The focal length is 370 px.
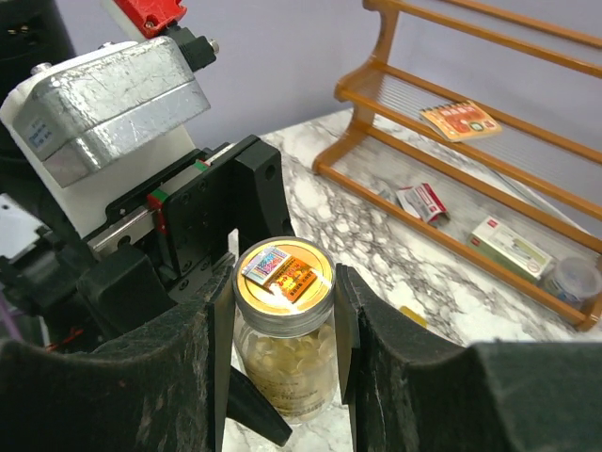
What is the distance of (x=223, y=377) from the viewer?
0.399 ft

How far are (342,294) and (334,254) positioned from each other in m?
0.465

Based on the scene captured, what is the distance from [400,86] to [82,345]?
0.616 metres

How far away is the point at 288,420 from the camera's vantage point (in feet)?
0.590

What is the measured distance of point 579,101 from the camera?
58.2 centimetres

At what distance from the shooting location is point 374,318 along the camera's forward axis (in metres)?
0.090

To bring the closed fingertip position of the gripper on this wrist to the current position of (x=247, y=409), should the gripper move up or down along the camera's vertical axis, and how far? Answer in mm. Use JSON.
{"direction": "down", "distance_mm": 63}

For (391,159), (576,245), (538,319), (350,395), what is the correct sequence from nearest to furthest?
1. (350,395)
2. (538,319)
3. (576,245)
4. (391,159)

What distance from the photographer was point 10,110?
0.325 ft

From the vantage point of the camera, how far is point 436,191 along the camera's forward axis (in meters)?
0.691

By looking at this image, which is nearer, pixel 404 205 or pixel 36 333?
pixel 36 333

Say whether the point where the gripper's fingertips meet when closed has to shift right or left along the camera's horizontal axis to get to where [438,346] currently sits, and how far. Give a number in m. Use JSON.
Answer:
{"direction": "right", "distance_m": 0.033}

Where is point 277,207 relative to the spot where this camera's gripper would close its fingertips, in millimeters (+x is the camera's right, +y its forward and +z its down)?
(-6, 34, -28)

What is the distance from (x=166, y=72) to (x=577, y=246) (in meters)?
0.718

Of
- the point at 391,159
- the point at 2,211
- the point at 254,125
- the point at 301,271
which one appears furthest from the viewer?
the point at 254,125

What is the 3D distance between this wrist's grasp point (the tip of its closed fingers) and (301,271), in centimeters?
1.0

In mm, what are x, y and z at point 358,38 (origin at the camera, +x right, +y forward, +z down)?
(121, 793, -408)

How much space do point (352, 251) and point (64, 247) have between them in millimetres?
389

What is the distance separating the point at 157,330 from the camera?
0.277 feet

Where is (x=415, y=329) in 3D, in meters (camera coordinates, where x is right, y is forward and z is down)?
(0.026, 0.084, 0.023)

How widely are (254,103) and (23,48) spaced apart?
0.650 m

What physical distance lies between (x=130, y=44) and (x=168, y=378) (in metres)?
0.088

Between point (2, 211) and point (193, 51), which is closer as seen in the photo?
point (193, 51)

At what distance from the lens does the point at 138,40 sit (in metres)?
0.116

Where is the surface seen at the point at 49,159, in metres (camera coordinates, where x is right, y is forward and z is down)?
(-0.070, 0.101, -0.019)

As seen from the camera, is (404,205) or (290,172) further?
(290,172)

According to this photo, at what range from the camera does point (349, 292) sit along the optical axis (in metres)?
0.115
